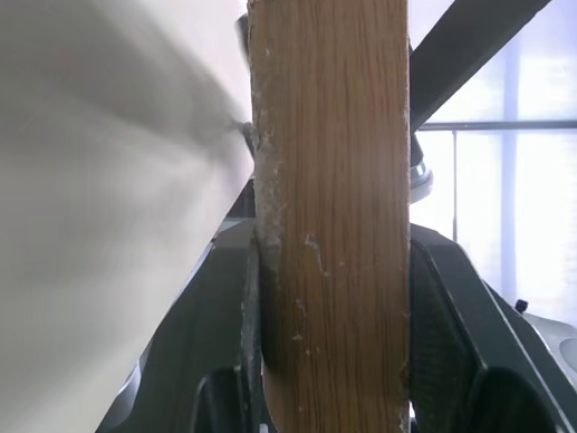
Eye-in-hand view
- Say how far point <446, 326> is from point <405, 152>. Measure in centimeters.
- 2.8 centimeters
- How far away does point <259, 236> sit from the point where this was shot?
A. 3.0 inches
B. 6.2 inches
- A. 3.0 inches
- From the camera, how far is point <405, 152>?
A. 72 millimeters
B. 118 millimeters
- A. 72 millimeters
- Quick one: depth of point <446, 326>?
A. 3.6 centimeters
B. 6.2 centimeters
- B. 6.2 centimeters
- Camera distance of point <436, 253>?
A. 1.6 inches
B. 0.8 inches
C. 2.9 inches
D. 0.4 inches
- C. 2.9 inches
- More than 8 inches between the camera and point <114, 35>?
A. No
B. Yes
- A. No
